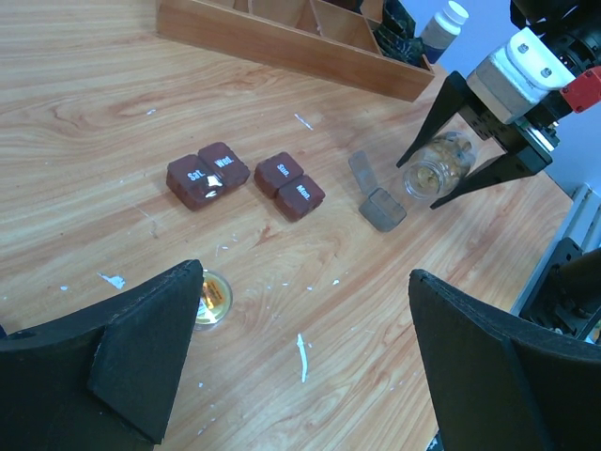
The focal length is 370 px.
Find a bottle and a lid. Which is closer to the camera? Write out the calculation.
Bottle: at (443, 27), depth ~ 56.2 cm
Lid: at (216, 298), depth ~ 24.7 cm
Depths: 24.7 < 56.2
Closer to the camera: lid
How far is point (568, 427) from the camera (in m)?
0.060
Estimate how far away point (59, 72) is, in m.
0.300
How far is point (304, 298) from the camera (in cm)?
29.0
